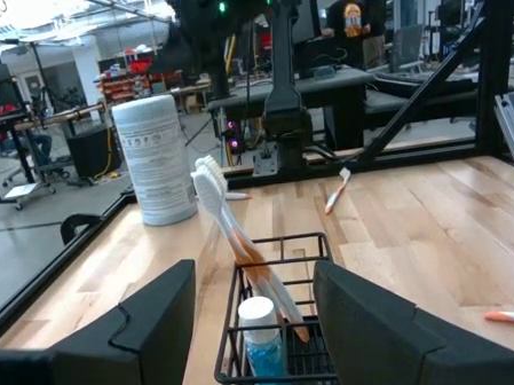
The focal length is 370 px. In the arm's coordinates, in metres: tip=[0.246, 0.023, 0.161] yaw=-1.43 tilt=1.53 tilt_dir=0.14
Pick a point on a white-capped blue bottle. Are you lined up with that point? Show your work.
White-capped blue bottle: pixel (257, 313)
Going straight down, the gripper lands: below the picture
Offset right in the picture ≈ -0.004 m
Offset up in the picture ≈ 0.101 m
Picture right, in the arm's axes = (cos(yaw), sin(yaw)) = (cos(-1.43), sin(-1.43)) = (0.140, -0.990)
Picture up, in the arm's axes = (-sin(yaw), cos(yaw)) = (0.990, 0.140)
Move = offset right · picture right + offset up · picture up = -0.004 · (0.140, -0.990) + 0.101 · (0.990, 0.140) = (0.099, 0.018) m
Goal = tip + move = (0.246, 0.023) + (0.099, 0.018) = (0.345, 0.041) m
Distance to move = √(0.099² + 0.018²) = 0.101 m
Lined up (within 0.02 m)? 0.101 ≥ 0.02, so no
